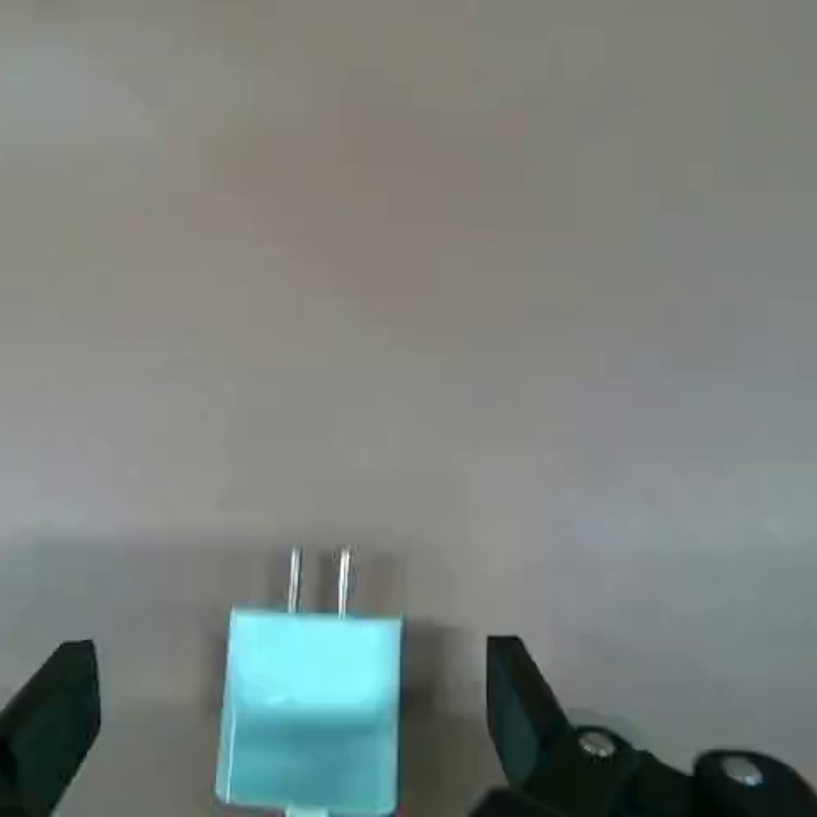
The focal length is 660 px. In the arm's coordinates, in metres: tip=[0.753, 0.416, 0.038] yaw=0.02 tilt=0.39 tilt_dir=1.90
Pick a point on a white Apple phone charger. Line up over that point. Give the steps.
White Apple phone charger: pixel (312, 702)
Spot straight below the gripper: (299, 641)
Error right in the picture ≈ 0.004 m
Error up in the picture ≈ -0.014 m
Picture right, in the arm's axes = (cos(yaw), sin(yaw)) = (cos(0.02), sin(0.02)) = (1.000, 0.020)
Picture up, in the arm's axes = (-sin(yaw), cos(yaw)) = (-0.020, 1.000)
Move = error right × picture right + error up × picture up = 0.004 × (1.000, 0.020) + (-0.014) × (-0.020, 1.000) = (0.004, -0.014) m
Target = tip + move = (0.753, 0.416) + (0.004, -0.014) = (0.757, 0.402) m
Length of the move = √(0.004² + (-0.014)²) = 0.015 m
Lined up to begin with (within 0.02 m)? 0.015 < 0.02, so yes
